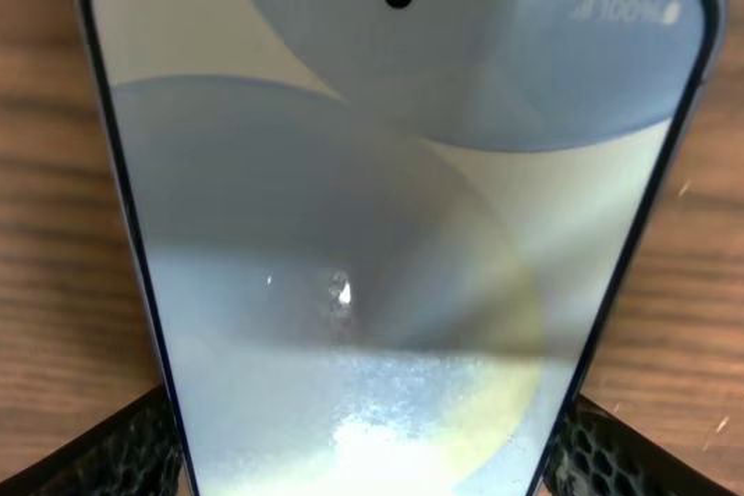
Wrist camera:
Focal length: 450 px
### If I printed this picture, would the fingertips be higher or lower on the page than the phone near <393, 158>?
lower

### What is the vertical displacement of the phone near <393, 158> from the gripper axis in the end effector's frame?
0.057 m up

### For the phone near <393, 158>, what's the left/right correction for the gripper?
0.004 m right

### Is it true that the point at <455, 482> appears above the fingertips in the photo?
no

